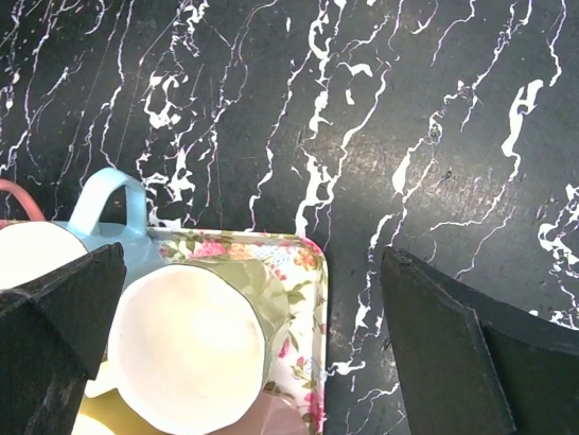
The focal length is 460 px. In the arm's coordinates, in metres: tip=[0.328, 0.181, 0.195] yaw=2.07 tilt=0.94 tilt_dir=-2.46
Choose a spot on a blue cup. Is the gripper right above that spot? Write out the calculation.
Blue cup: at (98, 233)
Spot straight below the gripper: (317, 235)
Error right in the image ≈ -0.111 m
Error up in the image ≈ 0.003 m
Image right, in the arm's axes = (cos(yaw), sin(yaw)) = (cos(2.07), sin(2.07)) = (-0.479, 0.878)
Image up, in the arm's axes = (-sin(yaw), cos(yaw)) = (-0.878, -0.479)
Move = error right · image right + error up · image up = -0.111 · (-0.479, 0.878) + 0.003 · (-0.878, -0.479) = (0.051, -0.099) m
Goal = tip + move = (0.328, 0.181) + (0.051, -0.099) = (0.379, 0.082) m
Length of the move = √(0.051² + (-0.099)²) = 0.111 m
Lined up (within 0.02 m)? 0.111 ≥ 0.02, so no
